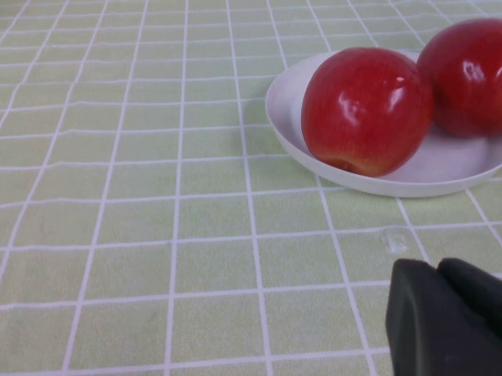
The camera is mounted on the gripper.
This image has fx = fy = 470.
[request] How wide is the apple at (369, 103) where the fingers would close on it in inches? A rough figure will do.
[reply] 3 in
[request] The white plate at (449, 164) is how far from the camera in inches? A rough figure will do.
[reply] 13 in
[request] What's the camera depth reading for the apple at (369, 103) in inches? A rough figure will do.
[reply] 11 in
